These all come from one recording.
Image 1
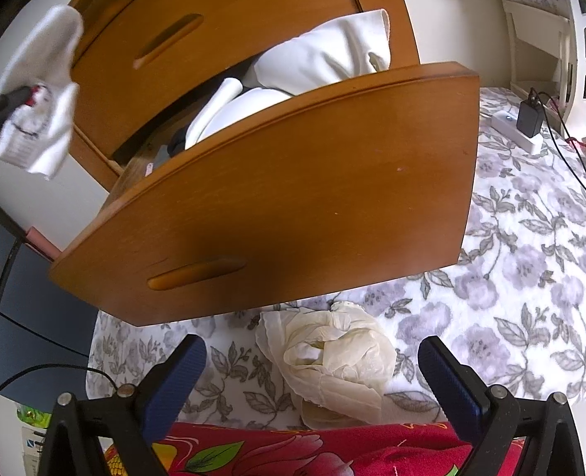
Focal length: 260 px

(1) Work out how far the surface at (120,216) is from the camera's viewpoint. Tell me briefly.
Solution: 12.4 cm or so.
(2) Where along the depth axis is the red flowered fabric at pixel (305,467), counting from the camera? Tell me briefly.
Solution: Depth: 8.5 cm.
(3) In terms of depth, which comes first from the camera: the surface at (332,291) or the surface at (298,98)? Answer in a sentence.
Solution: It looks like the surface at (298,98) is nearer.
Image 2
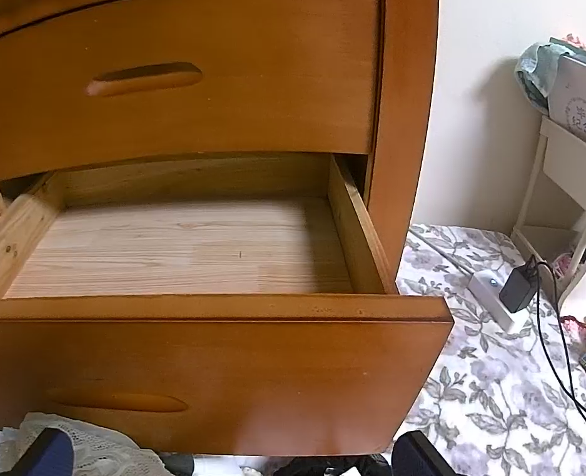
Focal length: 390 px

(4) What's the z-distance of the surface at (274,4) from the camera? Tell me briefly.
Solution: Maybe 26.2 cm.
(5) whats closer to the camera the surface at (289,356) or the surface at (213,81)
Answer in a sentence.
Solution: It looks like the surface at (289,356) is nearer.
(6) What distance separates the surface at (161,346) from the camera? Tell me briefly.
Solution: Close to 17.8 cm.
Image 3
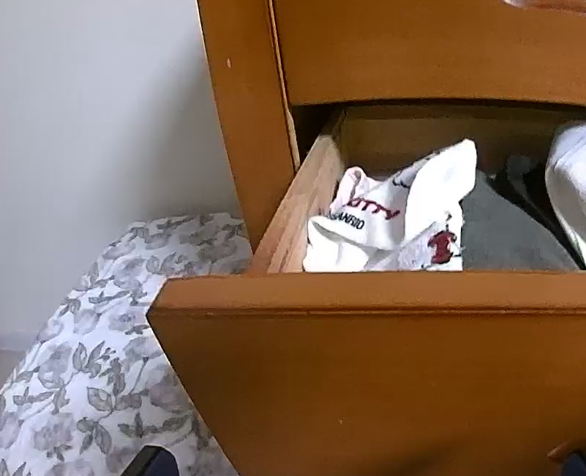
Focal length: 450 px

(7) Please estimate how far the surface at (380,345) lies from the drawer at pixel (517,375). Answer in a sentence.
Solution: They're about 4.3 cm apart.
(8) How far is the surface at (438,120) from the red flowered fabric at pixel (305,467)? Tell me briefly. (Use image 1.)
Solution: Estimated: 16.6 cm.
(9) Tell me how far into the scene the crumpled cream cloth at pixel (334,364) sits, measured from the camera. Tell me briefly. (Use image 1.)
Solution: Maybe 24.6 cm.
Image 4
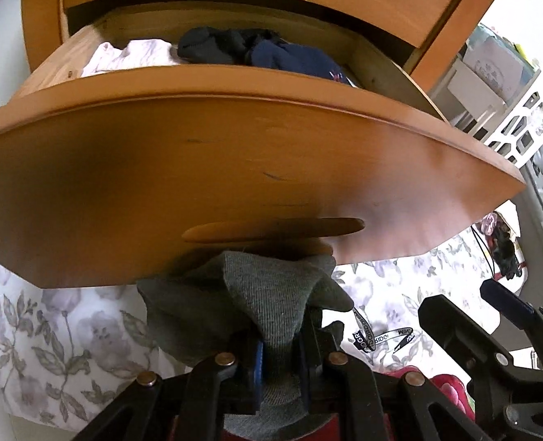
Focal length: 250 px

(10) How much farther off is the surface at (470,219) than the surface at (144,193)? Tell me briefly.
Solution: Roughly 8.5 cm.
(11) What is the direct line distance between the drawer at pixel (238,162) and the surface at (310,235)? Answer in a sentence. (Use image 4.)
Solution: My estimate is 7.5 cm.
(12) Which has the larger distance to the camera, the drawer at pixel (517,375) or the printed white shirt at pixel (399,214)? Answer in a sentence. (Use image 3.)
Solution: The printed white shirt is deeper.
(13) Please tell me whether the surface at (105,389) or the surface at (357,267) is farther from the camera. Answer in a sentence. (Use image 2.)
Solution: The surface at (357,267) is the more distant one.
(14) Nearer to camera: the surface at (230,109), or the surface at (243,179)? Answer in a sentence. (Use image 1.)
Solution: The surface at (243,179) is nearer.
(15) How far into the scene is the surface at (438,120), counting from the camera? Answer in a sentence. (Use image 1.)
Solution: The depth is 8.1 cm.
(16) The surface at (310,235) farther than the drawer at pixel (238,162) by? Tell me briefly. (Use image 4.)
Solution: About 6.2 cm further away.
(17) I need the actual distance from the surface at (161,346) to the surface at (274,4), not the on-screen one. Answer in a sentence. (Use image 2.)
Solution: It comes to 26.0 cm.
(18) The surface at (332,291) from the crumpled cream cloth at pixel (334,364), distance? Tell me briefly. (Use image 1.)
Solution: Looks like 10.6 cm.
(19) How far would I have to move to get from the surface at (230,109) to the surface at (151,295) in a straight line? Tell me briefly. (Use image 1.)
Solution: roughly 19.1 cm
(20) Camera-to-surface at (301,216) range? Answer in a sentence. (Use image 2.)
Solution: It's about 43.3 cm away.
